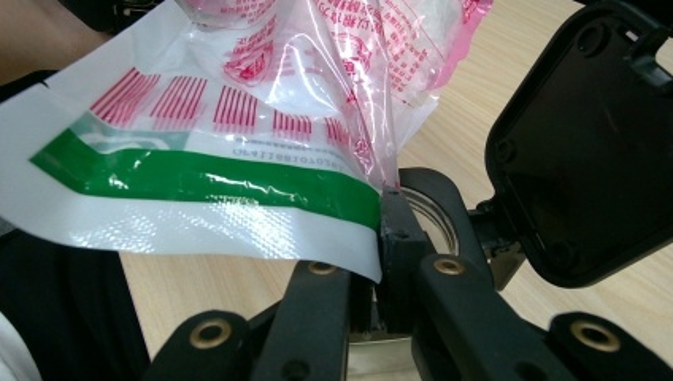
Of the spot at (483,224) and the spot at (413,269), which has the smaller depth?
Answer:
the spot at (413,269)
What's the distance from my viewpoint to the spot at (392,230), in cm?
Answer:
around 8.0 centimeters
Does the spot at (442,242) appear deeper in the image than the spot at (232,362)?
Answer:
yes
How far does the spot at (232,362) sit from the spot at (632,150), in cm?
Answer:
around 11.3 centimeters
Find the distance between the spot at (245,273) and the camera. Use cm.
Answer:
around 22.2 centimeters
